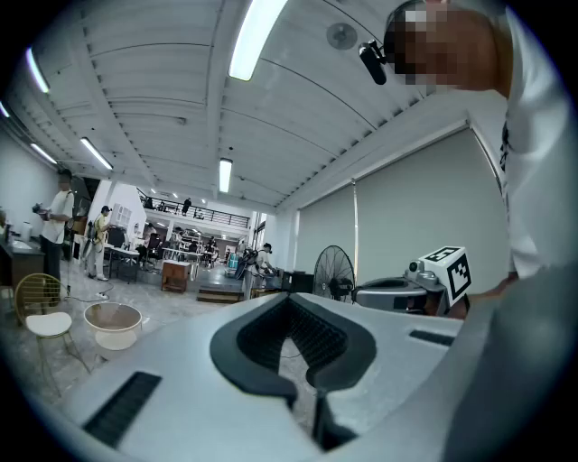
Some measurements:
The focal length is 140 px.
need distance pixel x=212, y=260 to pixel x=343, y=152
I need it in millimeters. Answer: Around 5195 millimeters.
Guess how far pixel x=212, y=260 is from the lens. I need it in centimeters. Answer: Maybe 467.5 centimeters.
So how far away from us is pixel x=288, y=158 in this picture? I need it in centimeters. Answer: 231.4 centimeters, roughly.
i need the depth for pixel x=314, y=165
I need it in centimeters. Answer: Roughly 244.0 centimeters.
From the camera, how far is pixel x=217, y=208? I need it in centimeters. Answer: Somewhere near 474.7 centimeters.
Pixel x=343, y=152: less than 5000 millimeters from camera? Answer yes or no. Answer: yes
